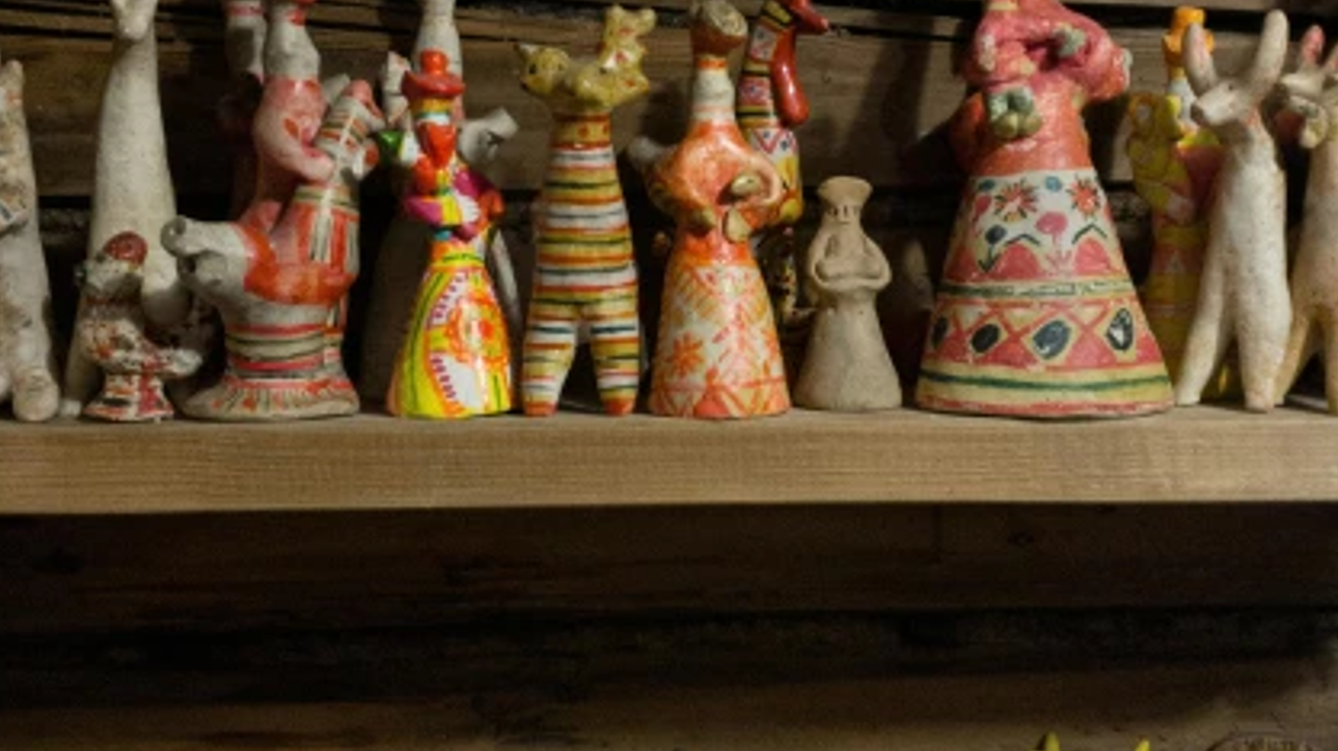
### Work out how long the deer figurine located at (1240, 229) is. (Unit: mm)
It measures roughly 141 millimeters.

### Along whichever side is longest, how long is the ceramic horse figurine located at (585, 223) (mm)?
It comes to about 149 millimeters.

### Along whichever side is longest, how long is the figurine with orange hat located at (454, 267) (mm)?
Probably 132 millimeters.

